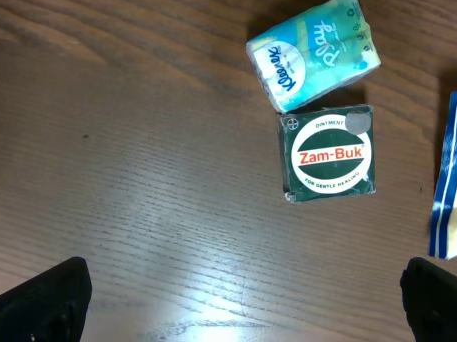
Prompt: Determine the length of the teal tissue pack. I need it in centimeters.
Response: 7.6 cm

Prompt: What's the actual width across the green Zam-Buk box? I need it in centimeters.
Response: 6.4 cm

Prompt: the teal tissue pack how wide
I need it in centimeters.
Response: 5.1 cm

